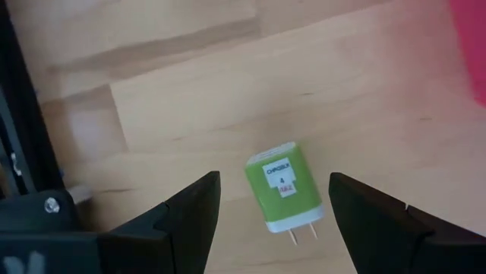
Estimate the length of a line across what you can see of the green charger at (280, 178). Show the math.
Physical span ≈ 4.1 cm
Endpoints: (269, 150), (299, 226)
Span in the image = √((299 − 269)² + (226 − 150)²) = 82 px
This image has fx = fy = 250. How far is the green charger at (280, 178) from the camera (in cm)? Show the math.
Depth = focal length × physical span / span in the image = 250 × 4.1 / 82 = 12.5 cm
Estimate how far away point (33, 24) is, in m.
0.163
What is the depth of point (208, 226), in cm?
8.7
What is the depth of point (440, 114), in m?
0.138
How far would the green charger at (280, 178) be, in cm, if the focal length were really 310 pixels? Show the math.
Depth = focal length × physical span / span in the image = 310 × 4.1 / 82 = 15.5 cm
